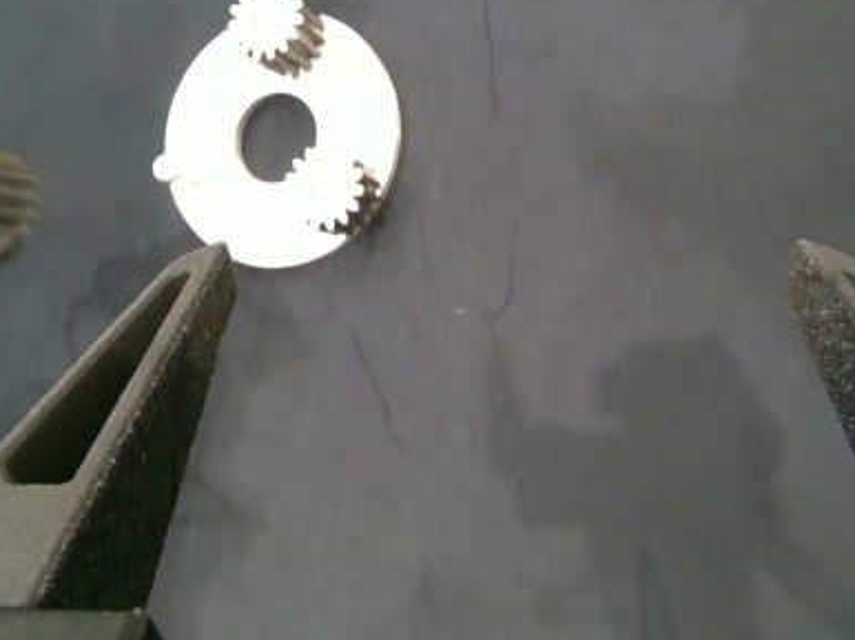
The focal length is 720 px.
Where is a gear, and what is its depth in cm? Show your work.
Pixel: (273, 23)
Opposite edges: (248, 55), (303, 1)
Apparent span = √((303 − 248)² + (55 − 1)²) = 77 px
Real span ≈ 3.9 cm
Distance from the camera = focal length × real span / apparent span = 720 × 3.9 / 77 = 36.5 cm
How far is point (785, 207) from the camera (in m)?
0.32
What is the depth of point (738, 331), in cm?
32.3
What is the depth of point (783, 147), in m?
0.32
